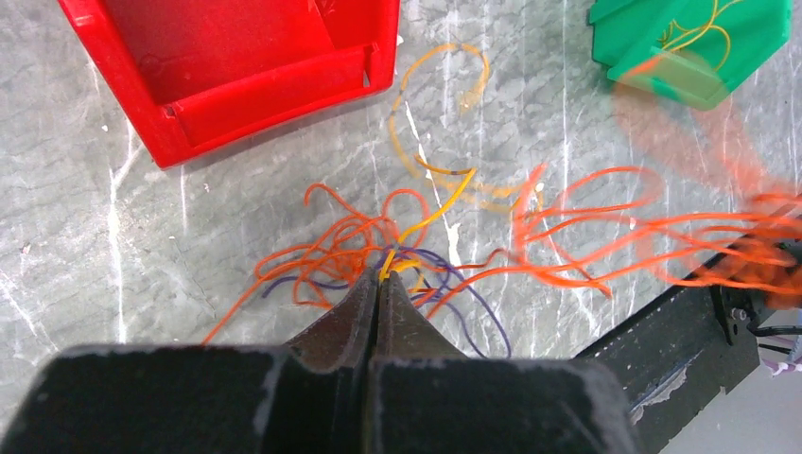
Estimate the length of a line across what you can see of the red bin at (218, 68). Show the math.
Physical size ≈ 12.2 cm
Edge pixels: (108, 83), (391, 83)
Size in the image = 391 − 108 = 283 px
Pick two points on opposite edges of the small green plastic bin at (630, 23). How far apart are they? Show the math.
Physical size ≈ 12.7 cm
Edge pixels: (592, 54), (771, 54)
Size in the image = 771 − 592 = 179 px
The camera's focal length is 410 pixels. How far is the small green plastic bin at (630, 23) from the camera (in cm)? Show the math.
Depth = focal length × physical size ÷ size in the image = 410 × 12.7 ÷ 179 = 29.1 cm
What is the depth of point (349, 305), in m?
0.106
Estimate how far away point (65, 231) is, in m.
0.181
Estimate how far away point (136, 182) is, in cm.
19.2
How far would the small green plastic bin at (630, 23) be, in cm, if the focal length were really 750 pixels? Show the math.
Depth = focal length × physical size ÷ size in the image = 750 × 12.7 ÷ 179 = 53.2 cm
